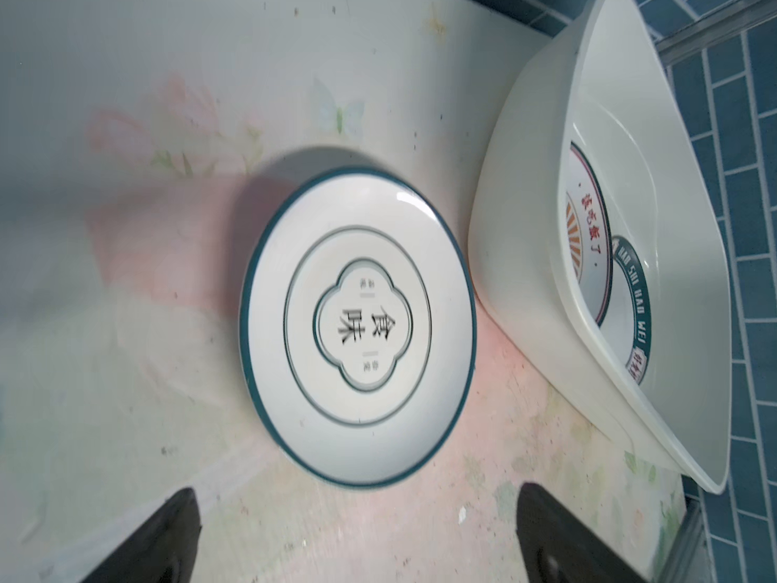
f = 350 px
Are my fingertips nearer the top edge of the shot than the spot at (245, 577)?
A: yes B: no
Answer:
A
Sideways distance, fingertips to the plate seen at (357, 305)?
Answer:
0.1 centimetres to the left
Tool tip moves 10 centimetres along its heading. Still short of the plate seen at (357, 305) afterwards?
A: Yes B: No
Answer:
A
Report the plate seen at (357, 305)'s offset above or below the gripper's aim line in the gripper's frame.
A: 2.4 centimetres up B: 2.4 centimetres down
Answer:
B
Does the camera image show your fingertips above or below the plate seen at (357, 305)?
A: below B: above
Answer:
A
